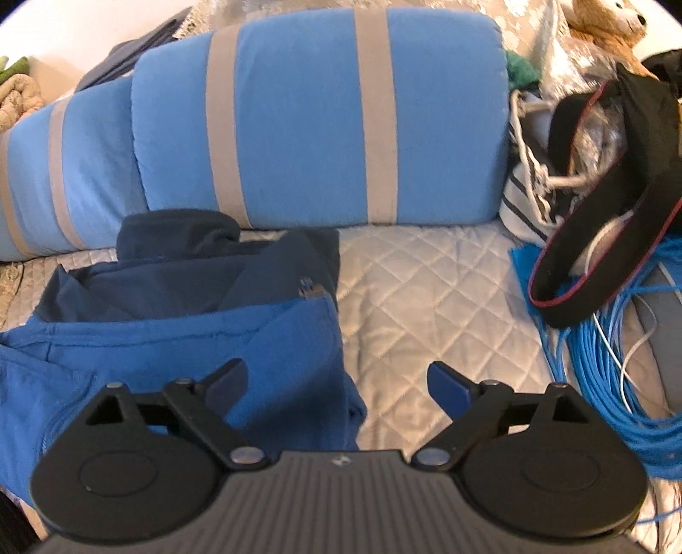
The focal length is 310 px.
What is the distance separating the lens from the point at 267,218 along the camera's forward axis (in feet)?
1.45

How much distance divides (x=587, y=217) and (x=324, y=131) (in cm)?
34.9

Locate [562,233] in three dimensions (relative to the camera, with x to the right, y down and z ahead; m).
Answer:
(0.271, -0.064, 0.313)

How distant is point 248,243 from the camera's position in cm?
39.0

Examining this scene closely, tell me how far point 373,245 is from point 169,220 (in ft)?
0.94

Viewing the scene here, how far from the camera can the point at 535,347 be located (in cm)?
30.3

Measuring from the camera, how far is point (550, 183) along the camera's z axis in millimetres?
325

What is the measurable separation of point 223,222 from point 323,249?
15.8 centimetres

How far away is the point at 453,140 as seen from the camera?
36.5 cm

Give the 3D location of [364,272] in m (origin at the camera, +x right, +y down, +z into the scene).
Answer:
(0.031, -0.017, 0.388)

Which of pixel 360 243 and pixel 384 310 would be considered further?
pixel 360 243

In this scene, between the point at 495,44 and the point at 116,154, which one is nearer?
the point at 495,44

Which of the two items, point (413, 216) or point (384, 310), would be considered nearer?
point (384, 310)

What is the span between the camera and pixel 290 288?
30.2cm

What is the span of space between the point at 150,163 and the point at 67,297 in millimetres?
242

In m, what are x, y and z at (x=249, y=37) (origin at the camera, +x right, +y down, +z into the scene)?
(-0.122, -0.339, 0.322)

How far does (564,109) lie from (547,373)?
1.063ft

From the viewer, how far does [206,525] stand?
3.6 centimetres

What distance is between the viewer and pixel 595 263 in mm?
272

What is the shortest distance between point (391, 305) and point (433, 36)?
0.35 m

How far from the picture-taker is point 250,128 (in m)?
0.37
